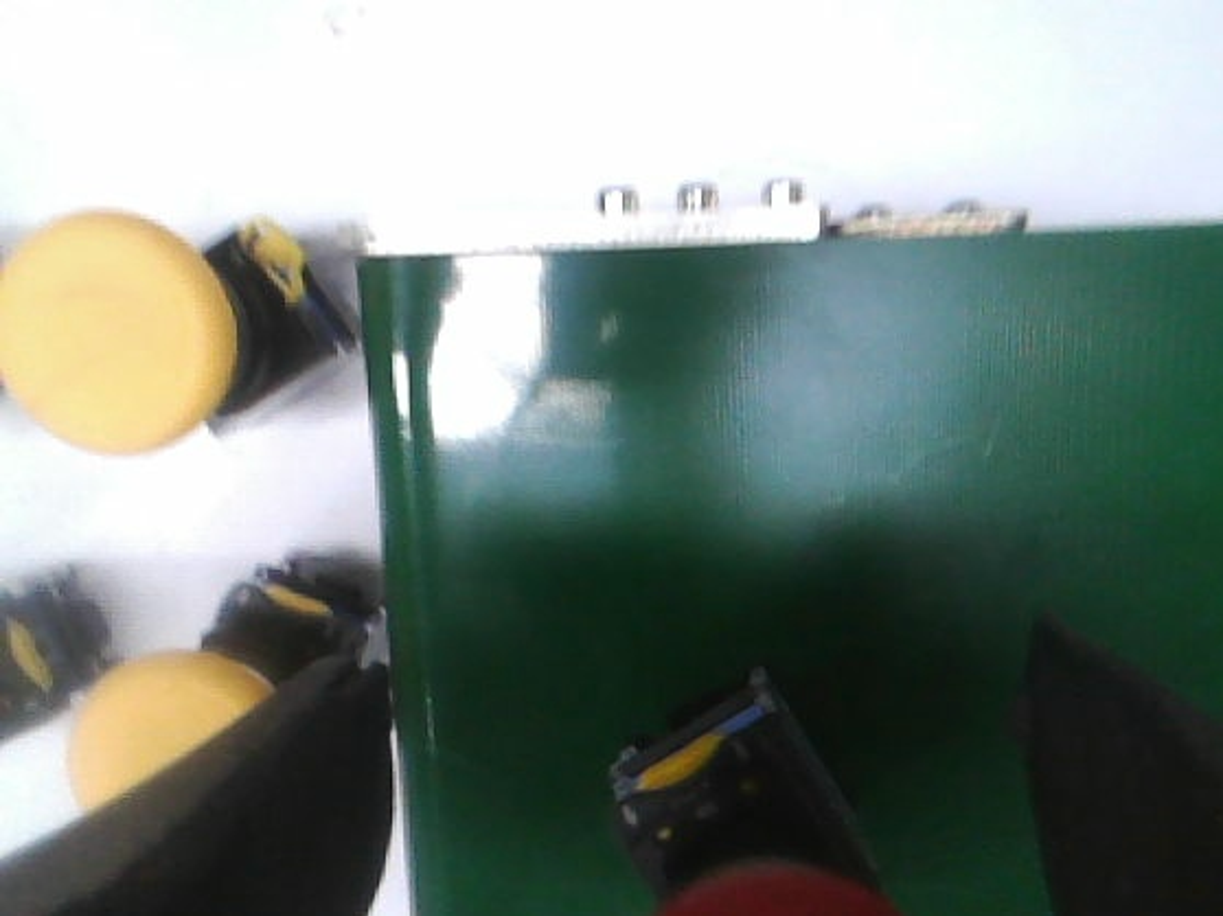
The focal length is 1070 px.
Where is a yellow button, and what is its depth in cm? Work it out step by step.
Pixel: (119, 329)
Edge pixels: (118, 213), (118, 452)
Span in the image = 452 - 213 = 239 px
Physical span: about 3.9 cm
Distance = focal length * physical span / span in the image = 1070 * 3.9 / 239 = 17.5 cm
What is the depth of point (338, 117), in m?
0.241
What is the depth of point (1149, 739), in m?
0.093
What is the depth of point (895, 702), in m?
0.190
